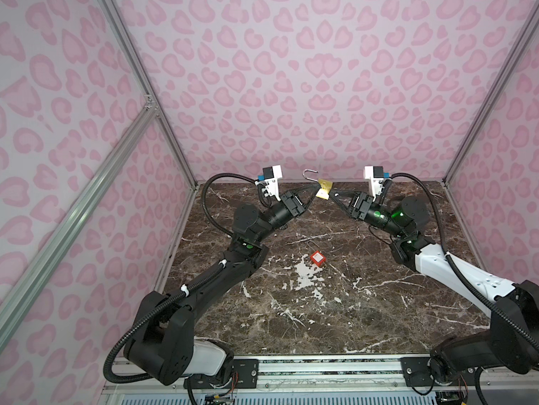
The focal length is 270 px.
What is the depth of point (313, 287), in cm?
91.4
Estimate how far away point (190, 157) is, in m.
1.158
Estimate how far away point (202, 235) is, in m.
1.043
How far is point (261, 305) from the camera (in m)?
0.875
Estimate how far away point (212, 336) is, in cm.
81.6
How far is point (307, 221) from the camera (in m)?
1.091
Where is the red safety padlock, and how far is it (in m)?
(317, 258), 0.960 m
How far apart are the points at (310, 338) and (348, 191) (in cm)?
47.9
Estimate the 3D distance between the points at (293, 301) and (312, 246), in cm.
21.7
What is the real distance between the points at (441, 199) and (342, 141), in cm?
50.2
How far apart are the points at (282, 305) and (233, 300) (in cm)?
16.5
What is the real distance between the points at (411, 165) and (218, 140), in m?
0.848
